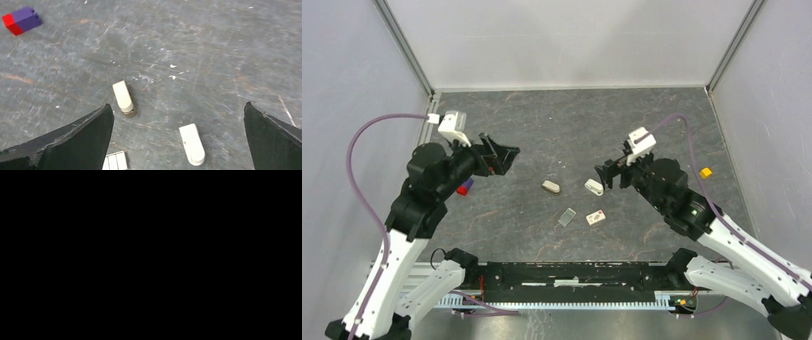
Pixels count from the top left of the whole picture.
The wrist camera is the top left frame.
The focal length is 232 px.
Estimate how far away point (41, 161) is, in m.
0.073
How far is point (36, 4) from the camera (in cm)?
53.2
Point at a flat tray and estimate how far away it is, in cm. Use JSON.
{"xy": [114, 163], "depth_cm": 37.3}
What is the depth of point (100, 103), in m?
0.426
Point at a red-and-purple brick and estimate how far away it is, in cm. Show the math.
Location: (21, 19)
Edges: (6, 27), (37, 13)
Size in the image = √((37 − 6)² + (27 − 13)²) = 34 px
Physical size ≈ 6.6 cm
Depth = focal length × physical size ÷ size in the image = 232 × 6.6 ÷ 34 = 45.0 cm
